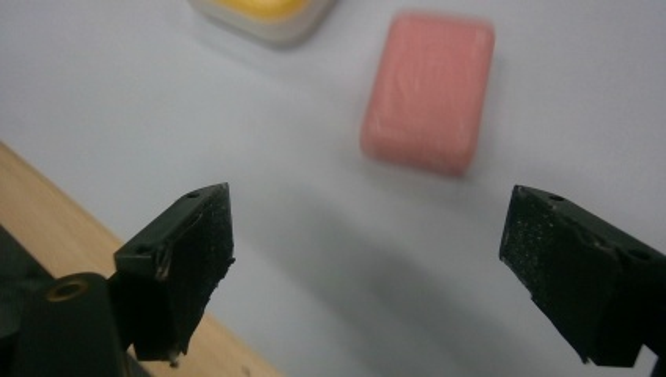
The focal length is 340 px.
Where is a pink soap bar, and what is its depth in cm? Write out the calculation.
Position in the image: (420, 132)
Edges: (378, 78), (482, 101)
Size in the image = √((482 - 378)² + (101 - 78)²) = 107 px
Physical size ≈ 4.9 cm
Distance = focal length × physical size / size in the image = 340 × 4.9 / 107 = 15.6 cm
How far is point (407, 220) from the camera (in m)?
0.170
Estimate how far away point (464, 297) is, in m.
0.156
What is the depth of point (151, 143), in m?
0.202
